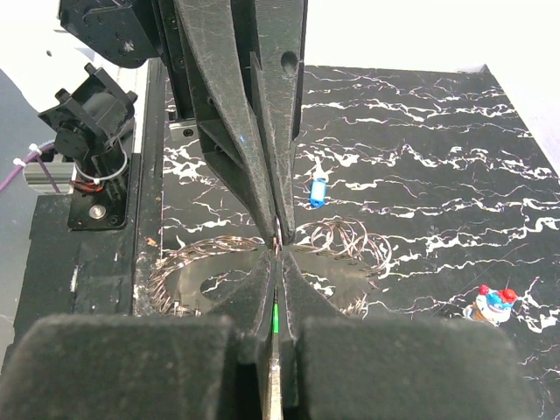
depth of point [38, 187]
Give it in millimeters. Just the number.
453
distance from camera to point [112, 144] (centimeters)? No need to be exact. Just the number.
42
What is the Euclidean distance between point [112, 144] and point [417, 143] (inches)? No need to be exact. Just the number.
19
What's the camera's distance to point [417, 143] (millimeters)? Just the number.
611
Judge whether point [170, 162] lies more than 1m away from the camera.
No
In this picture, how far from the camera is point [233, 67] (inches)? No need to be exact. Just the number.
6
